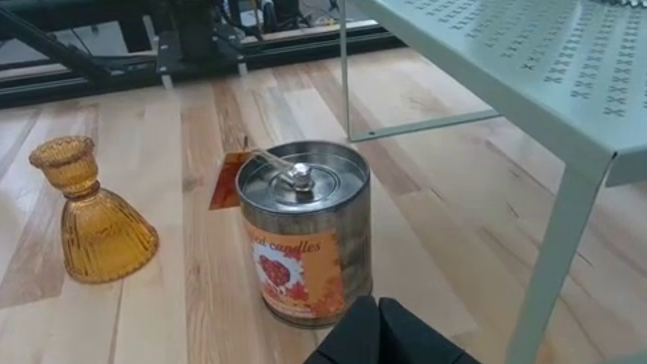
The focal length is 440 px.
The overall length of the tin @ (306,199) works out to 11.1 cm.
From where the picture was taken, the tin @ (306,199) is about 22.6 cm away.
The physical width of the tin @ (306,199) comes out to 6.6 cm.
